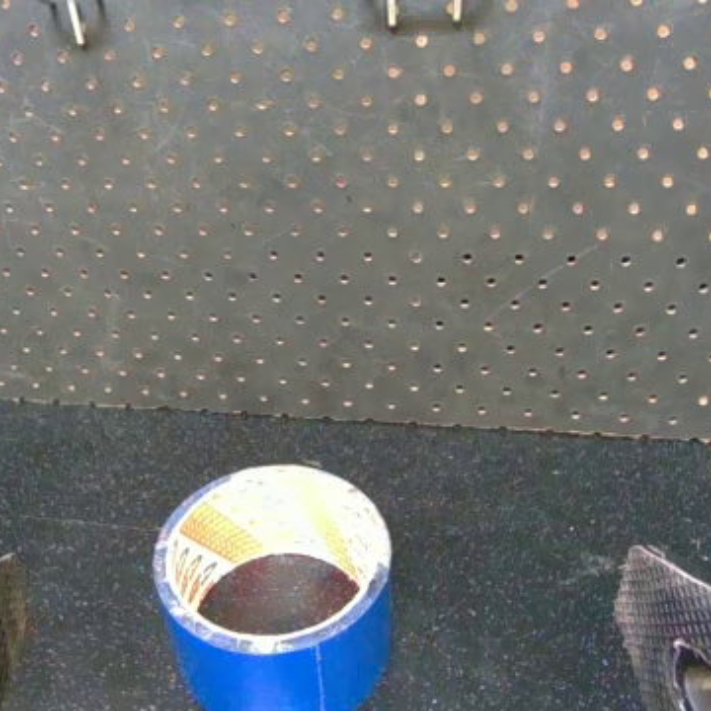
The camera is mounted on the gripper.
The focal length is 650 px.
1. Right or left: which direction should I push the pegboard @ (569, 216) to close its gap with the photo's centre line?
left
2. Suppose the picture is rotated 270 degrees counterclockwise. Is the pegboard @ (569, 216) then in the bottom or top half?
bottom
